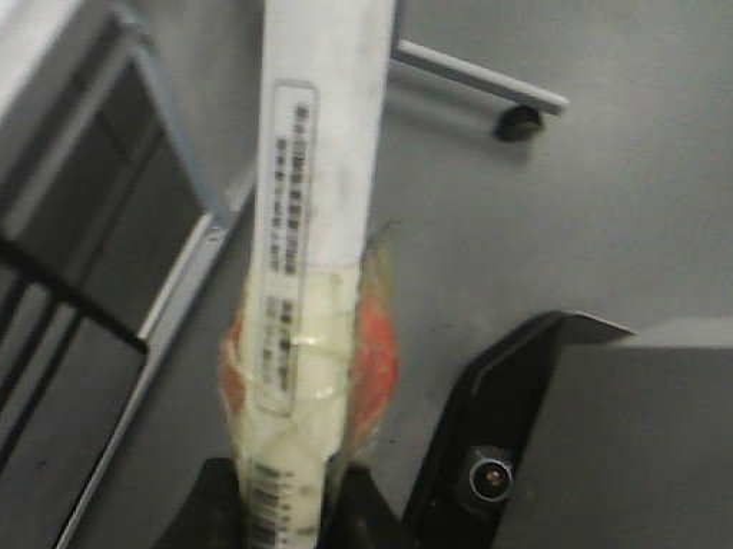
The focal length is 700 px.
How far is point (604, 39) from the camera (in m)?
1.150
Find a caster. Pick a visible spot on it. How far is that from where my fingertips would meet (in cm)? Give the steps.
Where the fingertips would meet: at (284, 515), depth ~ 11.6 cm
Caster: at (520, 125), depth ~ 108.1 cm
Ahead = object depth - fingertip depth = 108.1 - 11.6 = 96.5 cm
Right of the fingertips ~ 35.5 cm
Down from the fingertips ~ -32.2 cm
Distance = sqrt(ahead**2 + right**2 + down**2) = sqrt(96.5**2 + 35.5**2 + (-32.2)**2) = 107.7 cm
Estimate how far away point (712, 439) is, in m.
0.550
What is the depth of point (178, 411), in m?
1.040
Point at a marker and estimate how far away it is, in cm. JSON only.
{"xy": [322, 172], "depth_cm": 8.3}
